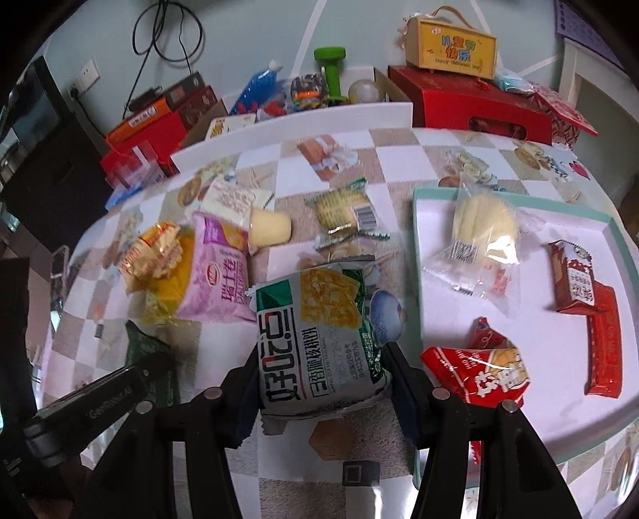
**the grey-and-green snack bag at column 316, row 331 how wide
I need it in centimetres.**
4.8cm.

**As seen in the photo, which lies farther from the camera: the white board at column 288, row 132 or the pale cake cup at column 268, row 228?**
The white board.

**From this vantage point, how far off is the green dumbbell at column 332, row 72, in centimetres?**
41.7cm.

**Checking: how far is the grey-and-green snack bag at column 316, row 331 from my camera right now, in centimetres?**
9.9cm.

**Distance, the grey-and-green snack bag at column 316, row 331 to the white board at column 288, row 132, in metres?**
0.332m.

